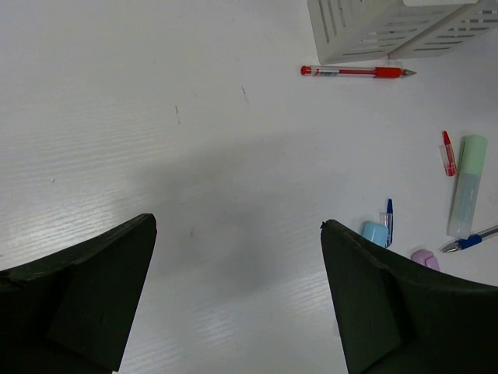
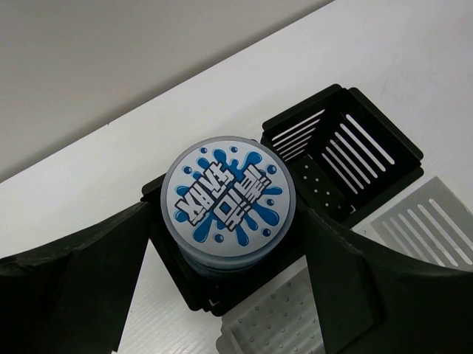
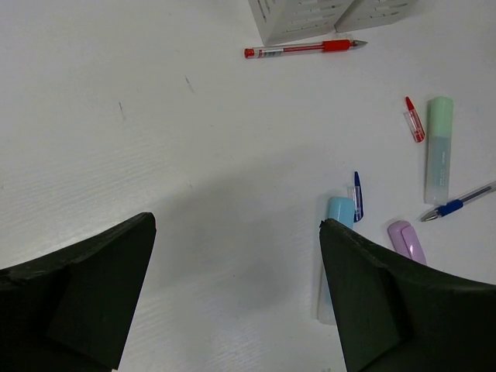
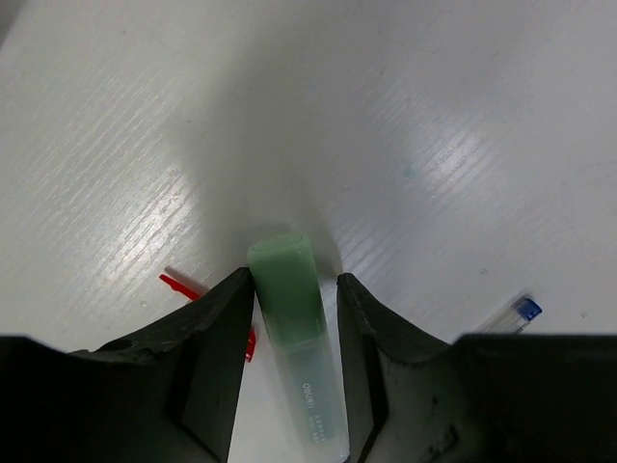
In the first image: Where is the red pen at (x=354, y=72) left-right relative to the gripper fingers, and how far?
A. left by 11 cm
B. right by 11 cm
B. right by 11 cm
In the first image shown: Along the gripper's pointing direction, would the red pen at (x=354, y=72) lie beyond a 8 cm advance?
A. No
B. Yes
B. Yes
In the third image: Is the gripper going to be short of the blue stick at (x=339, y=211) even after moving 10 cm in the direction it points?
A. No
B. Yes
A. No
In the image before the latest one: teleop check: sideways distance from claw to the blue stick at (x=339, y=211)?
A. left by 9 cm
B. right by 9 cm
B. right by 9 cm
